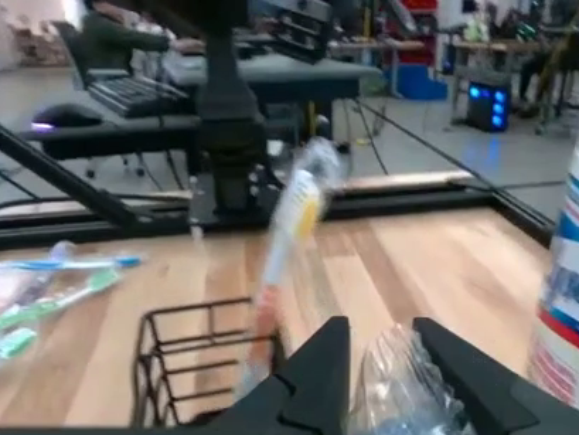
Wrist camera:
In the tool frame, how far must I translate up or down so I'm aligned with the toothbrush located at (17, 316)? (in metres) down by 0.141 m
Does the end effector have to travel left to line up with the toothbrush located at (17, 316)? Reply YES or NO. YES
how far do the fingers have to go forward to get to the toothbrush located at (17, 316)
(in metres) 0.272 m
